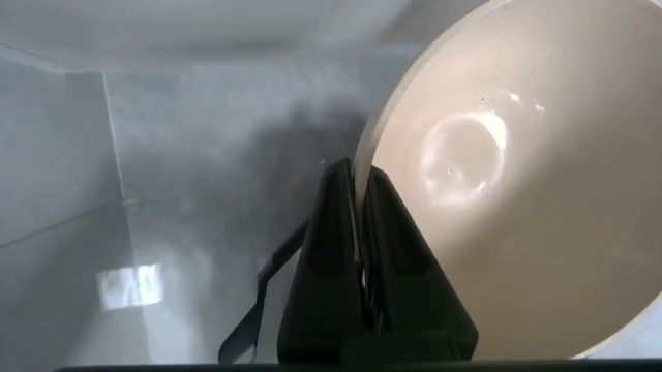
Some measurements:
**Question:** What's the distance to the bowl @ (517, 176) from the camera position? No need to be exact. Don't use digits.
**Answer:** Sixteen centimetres

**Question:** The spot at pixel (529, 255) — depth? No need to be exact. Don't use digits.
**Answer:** Sixteen centimetres

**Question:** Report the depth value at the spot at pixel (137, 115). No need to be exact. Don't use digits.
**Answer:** Sixty centimetres

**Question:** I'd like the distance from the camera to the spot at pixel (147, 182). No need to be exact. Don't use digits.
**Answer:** Sixty-three centimetres

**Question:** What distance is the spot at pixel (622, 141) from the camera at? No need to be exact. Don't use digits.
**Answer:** Thirteen centimetres

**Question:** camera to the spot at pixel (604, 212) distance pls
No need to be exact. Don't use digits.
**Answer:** Fourteen centimetres

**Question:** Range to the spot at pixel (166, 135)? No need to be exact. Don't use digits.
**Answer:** Sixty-one centimetres

